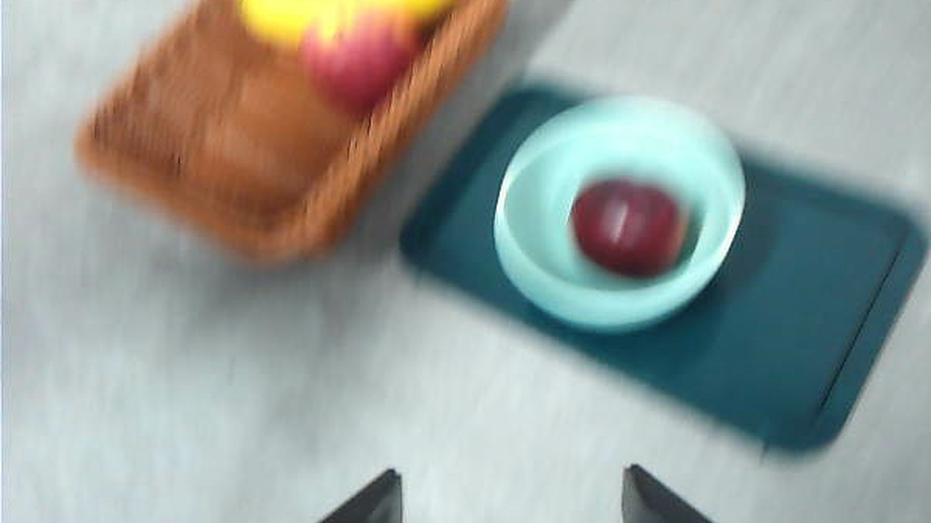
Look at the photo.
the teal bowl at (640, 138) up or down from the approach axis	up
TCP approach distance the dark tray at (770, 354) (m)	0.23
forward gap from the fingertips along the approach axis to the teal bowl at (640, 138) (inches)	11
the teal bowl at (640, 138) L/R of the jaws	right
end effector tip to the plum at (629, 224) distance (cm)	24
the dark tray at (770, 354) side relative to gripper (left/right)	right
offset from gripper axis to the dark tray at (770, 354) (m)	right: 0.13 and down: 0.07
